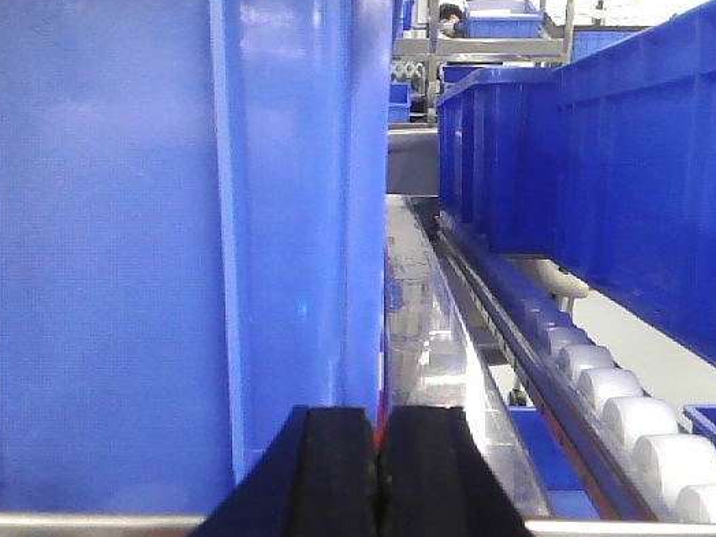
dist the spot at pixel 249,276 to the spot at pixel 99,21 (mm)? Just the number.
71
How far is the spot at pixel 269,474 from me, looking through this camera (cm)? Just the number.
8.9
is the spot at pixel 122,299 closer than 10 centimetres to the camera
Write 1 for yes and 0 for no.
0
